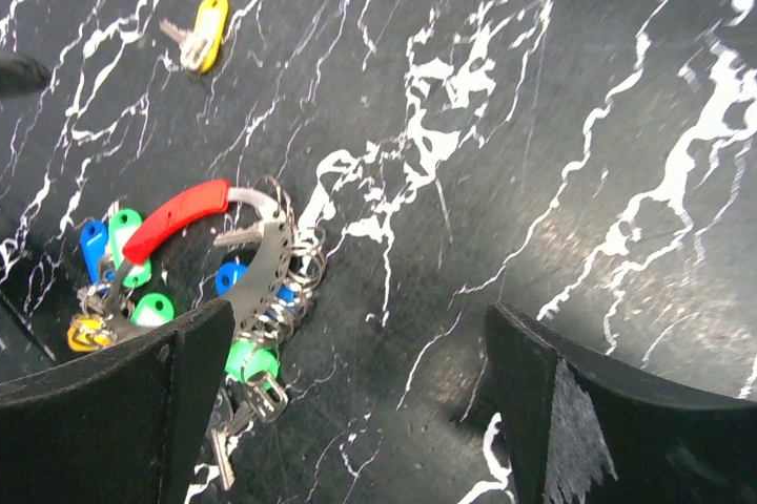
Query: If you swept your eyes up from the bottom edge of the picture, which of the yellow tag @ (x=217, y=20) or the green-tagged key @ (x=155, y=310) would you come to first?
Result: the green-tagged key
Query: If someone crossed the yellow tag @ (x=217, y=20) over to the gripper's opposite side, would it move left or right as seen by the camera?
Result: right
